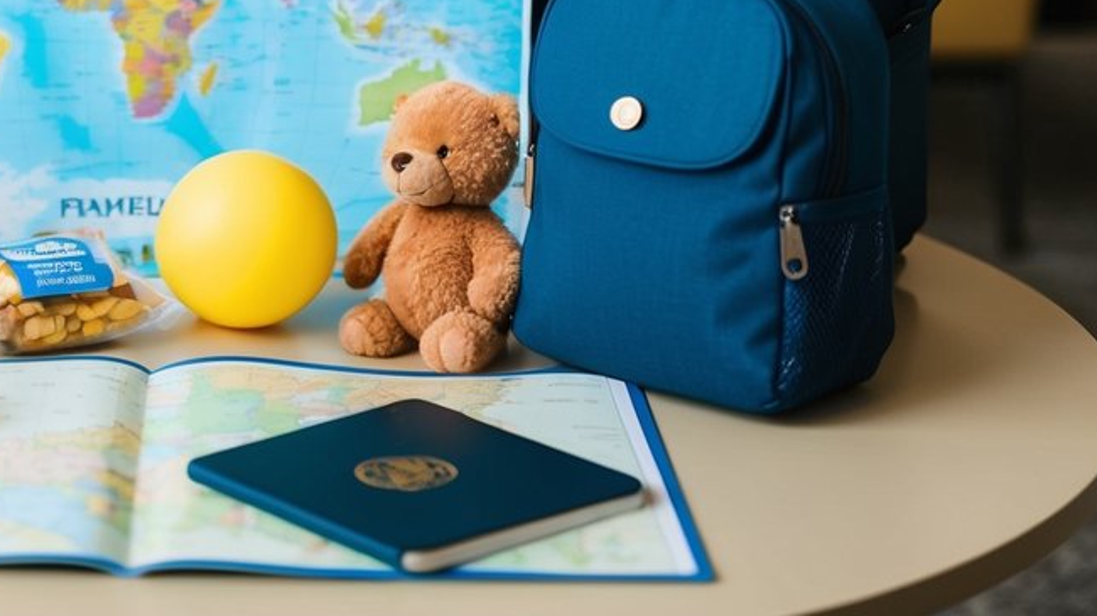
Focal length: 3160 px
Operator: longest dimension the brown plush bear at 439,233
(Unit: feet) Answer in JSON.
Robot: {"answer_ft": 0.6}
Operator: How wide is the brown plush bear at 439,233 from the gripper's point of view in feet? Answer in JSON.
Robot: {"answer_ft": 0.3}
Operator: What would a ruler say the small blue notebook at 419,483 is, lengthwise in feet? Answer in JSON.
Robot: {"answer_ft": 0.8}
